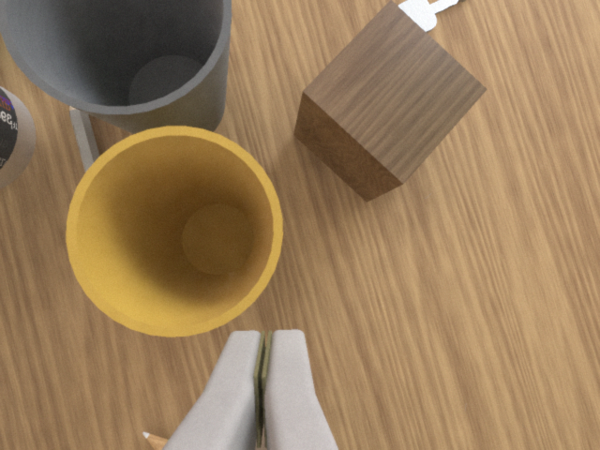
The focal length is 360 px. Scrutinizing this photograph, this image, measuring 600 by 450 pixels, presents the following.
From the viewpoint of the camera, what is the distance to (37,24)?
141 millimetres

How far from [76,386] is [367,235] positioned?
0.18 m

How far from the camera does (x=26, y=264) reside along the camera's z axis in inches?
7.86

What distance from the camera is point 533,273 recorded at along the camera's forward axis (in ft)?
0.74

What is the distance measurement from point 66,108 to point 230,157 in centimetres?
14.5

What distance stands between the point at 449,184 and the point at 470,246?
40 mm

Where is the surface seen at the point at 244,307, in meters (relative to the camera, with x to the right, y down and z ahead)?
(-0.017, 0.026, 0.113)

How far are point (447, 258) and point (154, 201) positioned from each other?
0.553 ft

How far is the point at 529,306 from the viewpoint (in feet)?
0.73

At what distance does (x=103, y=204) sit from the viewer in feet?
0.40

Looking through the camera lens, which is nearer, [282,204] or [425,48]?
[425,48]

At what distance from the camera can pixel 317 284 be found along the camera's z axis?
213mm

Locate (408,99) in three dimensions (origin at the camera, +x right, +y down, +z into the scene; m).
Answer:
(0.048, -0.056, 0.162)

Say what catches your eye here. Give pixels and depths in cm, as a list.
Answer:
- cube (384, 104): 16.1 cm
- cup (174, 231): 19.2 cm
- key (426, 11): 22.7 cm

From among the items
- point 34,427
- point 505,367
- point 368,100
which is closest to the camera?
point 368,100

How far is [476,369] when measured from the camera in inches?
8.55

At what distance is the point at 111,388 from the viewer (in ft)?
0.65
